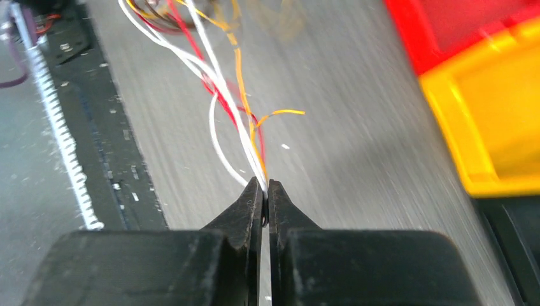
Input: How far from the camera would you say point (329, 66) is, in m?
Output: 0.321 m or so.
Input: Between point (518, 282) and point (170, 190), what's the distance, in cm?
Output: Close to 38.4 cm.
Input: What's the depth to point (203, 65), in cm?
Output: Point (203, 65) sits about 36.1 cm away.
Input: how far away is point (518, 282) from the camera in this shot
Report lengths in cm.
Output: Looks like 24.4 cm.
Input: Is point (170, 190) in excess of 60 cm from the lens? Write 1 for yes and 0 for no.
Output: 0
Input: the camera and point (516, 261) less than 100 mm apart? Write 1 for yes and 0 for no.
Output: 0
